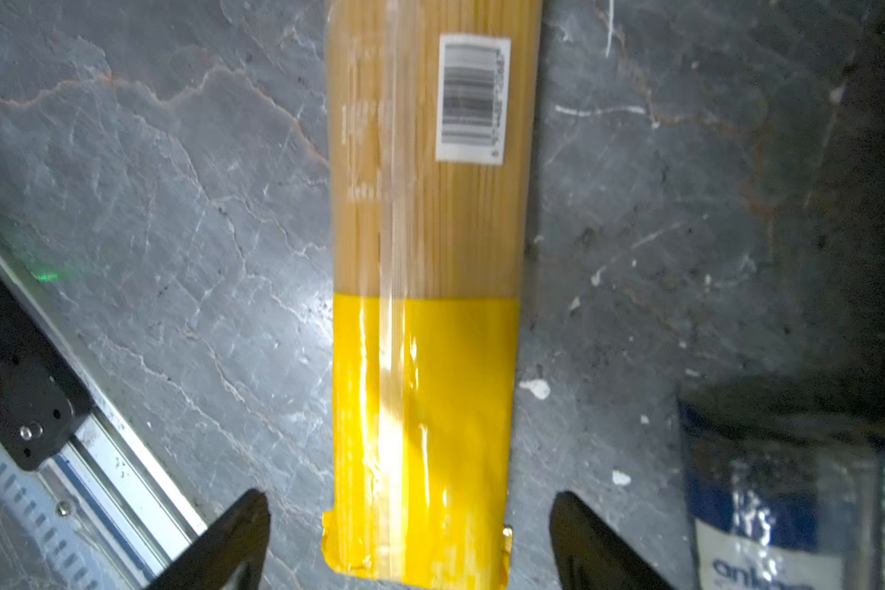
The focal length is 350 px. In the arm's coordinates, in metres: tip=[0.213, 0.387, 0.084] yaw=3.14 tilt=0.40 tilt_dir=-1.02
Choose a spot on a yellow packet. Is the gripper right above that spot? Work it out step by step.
Yellow packet: at (422, 426)
Where the gripper would land: (432, 424)
Gap right in the image ≈ -0.004 m
Gap up in the image ≈ -0.001 m
Image right, in the arm's axes = (cos(yaw), sin(yaw)) = (cos(3.14), sin(3.14)) = (-1.000, 0.002)
Image up, in the arm's axes = (-sin(yaw), cos(yaw)) = (-0.002, -1.000)
Move = gap right · image right + gap up · image up = -0.004 · (-1.000, 0.002) + (-0.001) · (-0.002, -1.000) = (0.004, 0.001) m
Target = tip + move = (0.213, 0.387) + (0.004, 0.001) = (0.217, 0.388) m
Distance to move = √(0.004² + 0.001²) = 0.004 m
Lined up (within 0.02 m)? 0.004 < 0.02, so yes
